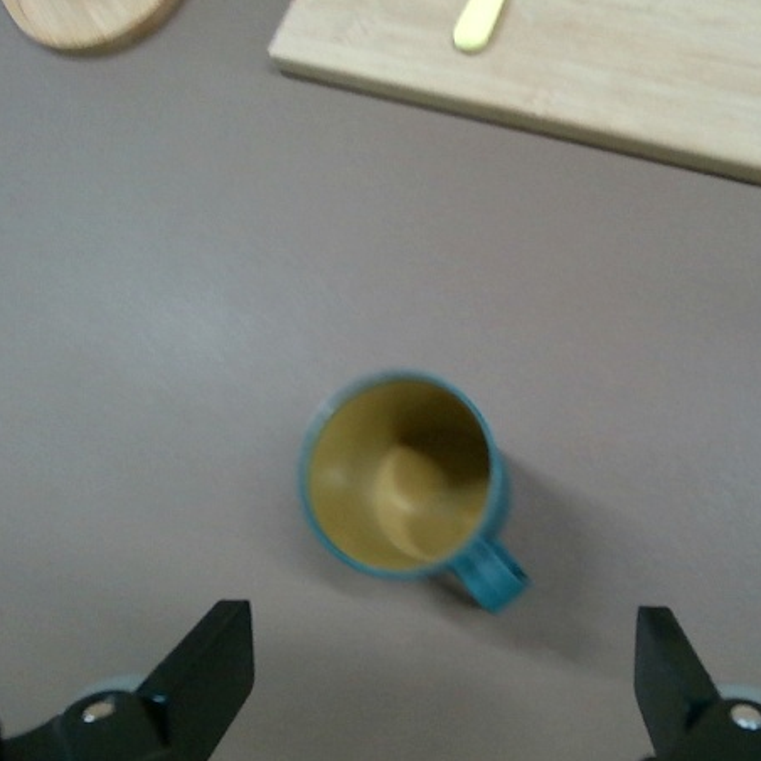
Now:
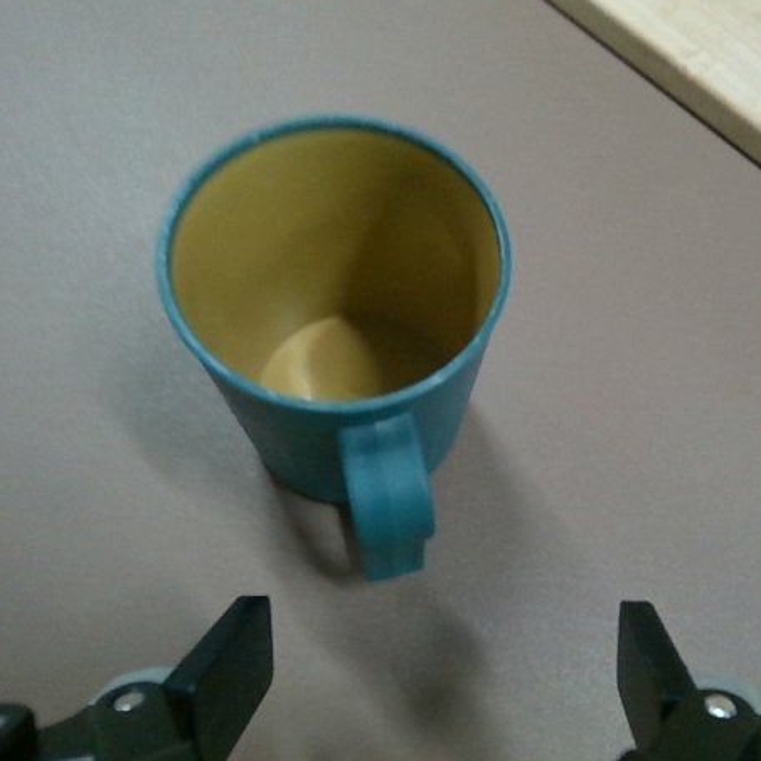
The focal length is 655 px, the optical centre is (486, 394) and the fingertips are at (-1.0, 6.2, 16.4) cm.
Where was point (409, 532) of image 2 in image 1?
[511, 594]
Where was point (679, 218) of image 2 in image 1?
[584, 233]
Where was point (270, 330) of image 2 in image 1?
[366, 485]
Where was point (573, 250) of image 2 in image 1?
[524, 301]
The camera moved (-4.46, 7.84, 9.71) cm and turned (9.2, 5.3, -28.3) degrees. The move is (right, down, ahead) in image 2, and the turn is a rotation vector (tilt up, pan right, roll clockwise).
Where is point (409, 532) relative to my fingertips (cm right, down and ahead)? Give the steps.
In image 1: (511, 594)
Lens distortion: small
Corrected for the turn = (511, 594) rotated by (-9.2, -5.3, 28.3) degrees = (321, 685)
Disparity in y = 685 - 532 = 153 px
Pixels from centre = 685 - 394 = 291 px
Depth = (focal length · move down - pixels from centre · move ahead) / disparity = (655 · 7.84 - 291 · 9.71) / 153 = (5135.2 - 2825.61) / 153 = 2309.59 / 153 = 15.1 cm
Right of the camera = (x - centre x) · depth / focal length = (409 - 486) · 15.1 / 655 = -1.8 cm
Down from the camera = (y - centre y) · depth / focal length = (532 - 394) · 15.1 / 655 = 3.2 cm
From the fingertips = (right, down, depth) - fingertips = (-1.8, 3.2, 15.1) - (-1.0, 6.2, 16.4) = (-0.8, -3.0, -1.3) cm
If I closed now, would that point be between the fingertips? no
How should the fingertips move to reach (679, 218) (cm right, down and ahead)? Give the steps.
In image 1: (584, 233)
Lens distortion: small
Corrected for the turn = (584, 233) rotated by (-9.2, -5.3, 28.3) degrees = (561, 387)
Disparity in y = 387 - 218 = 169 px
Pixels from centre = 387 - 394 = -7 px
Depth = (focal length · move down - pixels from centre · move ahead) / disparity = (655 · 7.84 - (-7) · 9.71) / 169 = (5135.2 - (-67.97)) / 169 = 5203.17 / 169 = 30.8 cm
Right of the camera = (x - centre x) · depth / focal length = (679 - 486) · 30.8 / 655 = 9.1 cm
Down from the camera = (y - centre y) · depth / focal length = (218 - 394) · 30.8 / 655 = -8.3 cm
From the fingertips = (right, down, depth) - fingertips = (9.1, -8.3, 30.8) - (-1.0, 6.2, 16.4) = (10.1, -14.5, 14.4) cm
If I closed now, would that point be between the fingertips? no
